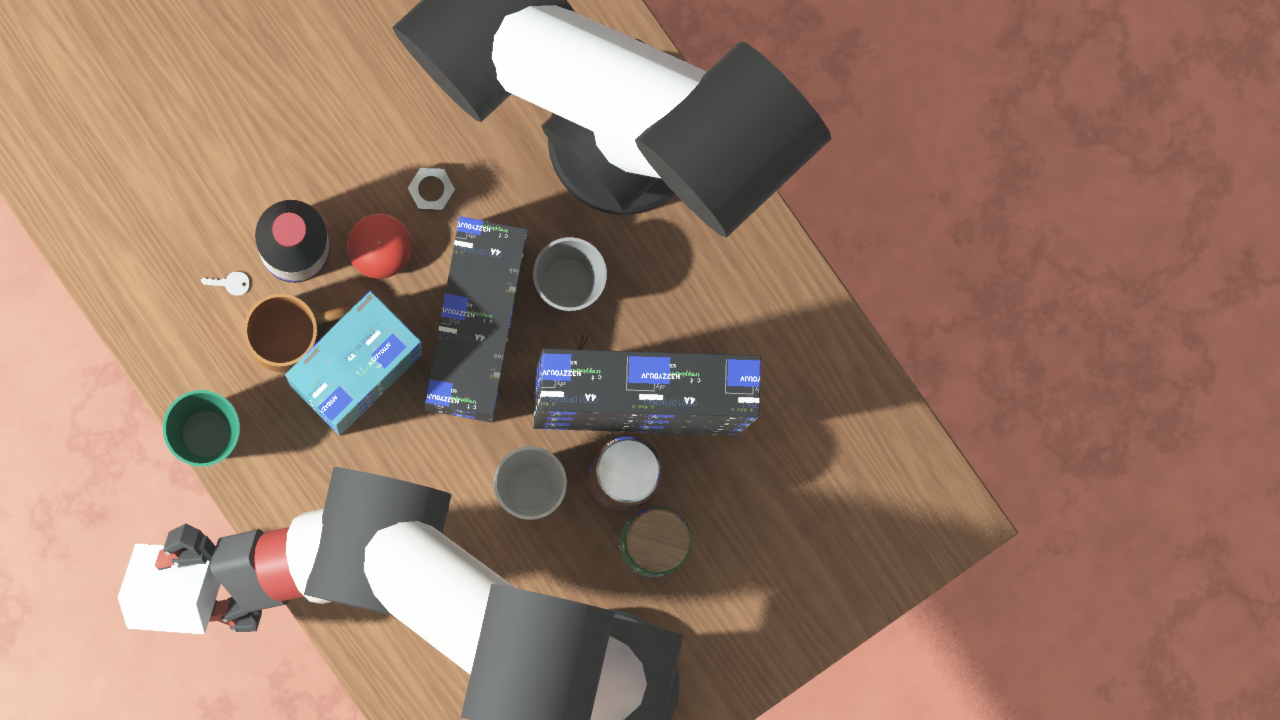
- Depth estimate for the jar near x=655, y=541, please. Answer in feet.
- 13.9 feet from the camera.
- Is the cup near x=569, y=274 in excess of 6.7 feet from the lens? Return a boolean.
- true
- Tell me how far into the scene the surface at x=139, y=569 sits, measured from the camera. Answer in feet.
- 13.7 feet.
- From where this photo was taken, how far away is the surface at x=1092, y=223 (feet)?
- Somewhere near 17.0 feet.
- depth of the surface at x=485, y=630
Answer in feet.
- Estimated at 12.7 feet.
